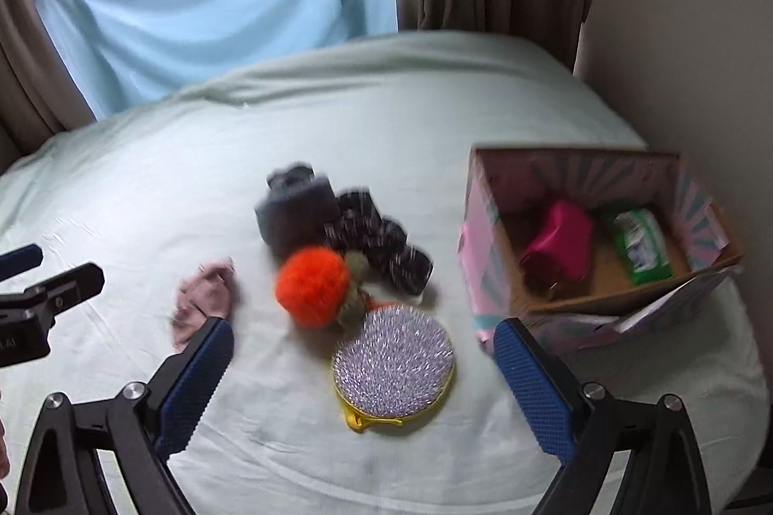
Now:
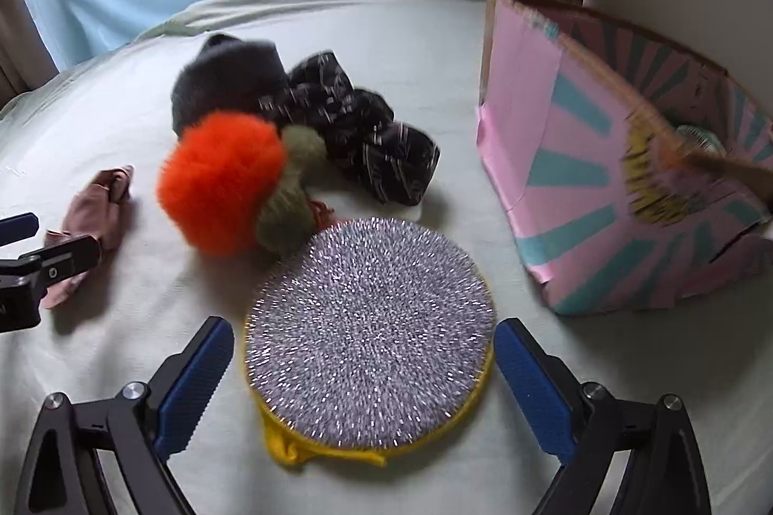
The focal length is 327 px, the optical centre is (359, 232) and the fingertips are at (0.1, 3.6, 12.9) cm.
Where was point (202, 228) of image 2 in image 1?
[307, 318]
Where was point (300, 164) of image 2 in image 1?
[357, 279]
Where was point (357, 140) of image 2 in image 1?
[386, 259]
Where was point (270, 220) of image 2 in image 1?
[344, 313]
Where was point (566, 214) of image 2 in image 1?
[490, 311]
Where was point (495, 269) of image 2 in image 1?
[459, 331]
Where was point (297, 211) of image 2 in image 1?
[357, 306]
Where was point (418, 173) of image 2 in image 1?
[420, 279]
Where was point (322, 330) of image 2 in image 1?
[372, 366]
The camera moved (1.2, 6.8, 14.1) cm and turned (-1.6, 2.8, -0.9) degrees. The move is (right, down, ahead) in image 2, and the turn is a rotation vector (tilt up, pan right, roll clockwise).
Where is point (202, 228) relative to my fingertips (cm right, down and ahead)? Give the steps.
Match in image 1: (307, 318)
Lens distortion: too large to triangulate
Estimated depth ~ 13.3 cm
Right of the camera ~ -7.0 cm
Down from the camera ~ -0.1 cm
Offset = (right, down, depth) - fingertips = (-7.0, -0.1, 13.3) - (0.1, 3.6, 12.9) = (-7.1, -3.7, 0.4) cm
Would the fingertips close on that exact spot? no
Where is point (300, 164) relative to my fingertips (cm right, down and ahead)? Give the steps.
Match in image 1: (357, 279)
Lens distortion: small
With the camera's turn undone = (357, 279) rotated by (1.6, -2.8, 0.9) degrees = (340, 270)
Disparity in y = 270 - 164 = 106 px
Pixels from centre = 270 - 232 = 38 px
Depth = (focal length * move down - pixels from centre * move ahead) / disparity = (327 * 6.8 - 38 * 14.1) / 106 = (2223.6 - 535.8) / 106 = 1687.8 / 106 = 15.9 cm
Right of the camera = (x - centre x) * depth / focal length = (300 - 359) * 15.9 / 327 = -2.9 cm
Down from the camera = (y - centre y) * depth / focal length = (164 - 232) * 15.9 / 327 = -3.3 cm
Offset = (right, down, depth) - fingertips = (-2.9, -3.3, 15.9) - (0.1, 3.6, 12.9) = (-3.0, -6.9, 3.0) cm
Would the fingertips close on that exact spot? no
